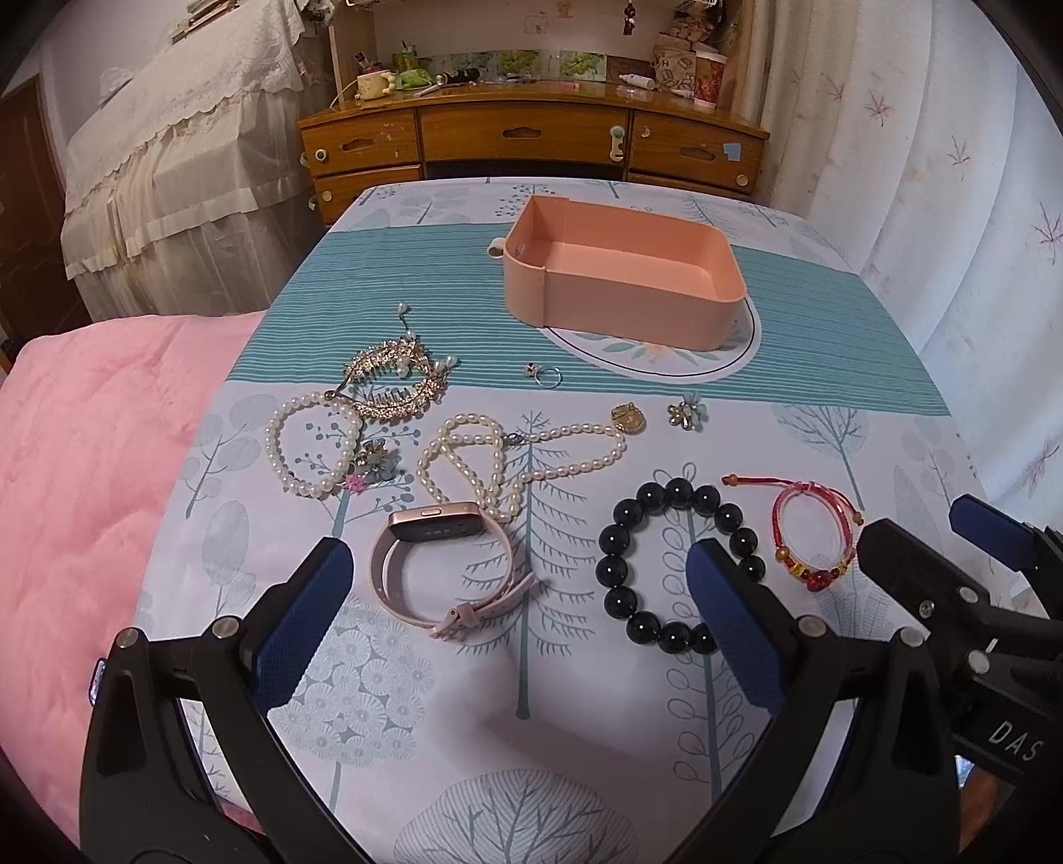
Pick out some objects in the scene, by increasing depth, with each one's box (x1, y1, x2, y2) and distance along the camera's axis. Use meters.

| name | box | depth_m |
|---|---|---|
| red string bracelet | [722, 474, 864, 592] | 0.161 |
| black bead bracelet | [595, 478, 766, 655] | 0.164 |
| pink smartwatch | [371, 502, 534, 638] | 0.179 |
| white pearl bracelet | [264, 392, 364, 498] | 0.209 |
| gold pendant | [611, 402, 646, 435] | 0.233 |
| pink plastic box | [489, 195, 747, 351] | 0.330 |
| wooden desk | [299, 81, 768, 224] | 0.763 |
| yellow mug | [357, 71, 396, 100] | 0.782 |

